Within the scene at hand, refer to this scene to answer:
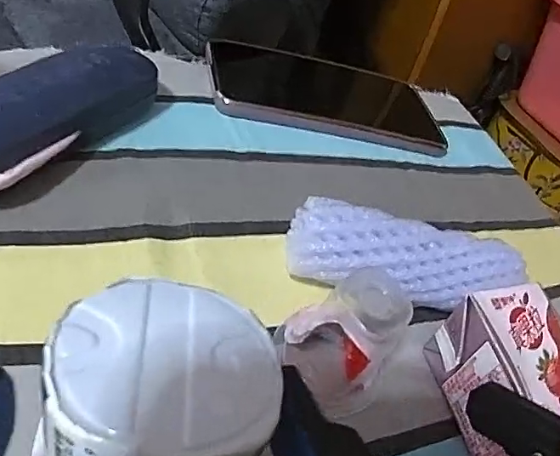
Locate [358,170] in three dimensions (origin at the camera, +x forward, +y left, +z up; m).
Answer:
(0.284, -0.044, 0.031)

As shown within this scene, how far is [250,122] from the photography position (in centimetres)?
28.4

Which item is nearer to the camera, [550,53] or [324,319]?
[324,319]

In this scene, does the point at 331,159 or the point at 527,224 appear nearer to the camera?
the point at 331,159

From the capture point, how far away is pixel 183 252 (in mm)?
200

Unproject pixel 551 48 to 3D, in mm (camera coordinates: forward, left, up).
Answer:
(686, -429, 262)

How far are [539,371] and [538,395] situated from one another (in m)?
0.011

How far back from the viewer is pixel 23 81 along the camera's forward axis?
0.203 metres

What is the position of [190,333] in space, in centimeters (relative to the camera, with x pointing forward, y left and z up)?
(9.7, 1.7, -2.0)

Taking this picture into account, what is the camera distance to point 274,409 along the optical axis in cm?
9.0

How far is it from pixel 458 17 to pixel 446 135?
0.340 m

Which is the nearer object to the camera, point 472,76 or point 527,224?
point 527,224

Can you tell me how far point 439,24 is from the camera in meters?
0.598

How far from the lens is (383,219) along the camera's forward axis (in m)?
0.203

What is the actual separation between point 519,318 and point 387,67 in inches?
20.91

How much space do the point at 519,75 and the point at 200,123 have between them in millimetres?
687

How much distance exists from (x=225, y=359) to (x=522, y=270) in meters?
0.176

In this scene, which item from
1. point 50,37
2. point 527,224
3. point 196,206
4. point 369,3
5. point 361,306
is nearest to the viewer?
point 361,306

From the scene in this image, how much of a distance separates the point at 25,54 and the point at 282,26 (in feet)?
0.933

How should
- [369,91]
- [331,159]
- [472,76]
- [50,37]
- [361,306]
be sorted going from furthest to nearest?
[472,76] → [50,37] → [369,91] → [331,159] → [361,306]

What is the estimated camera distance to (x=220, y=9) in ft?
1.368

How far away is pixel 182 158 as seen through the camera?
9.48 inches

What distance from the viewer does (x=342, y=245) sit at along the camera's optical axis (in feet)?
0.635
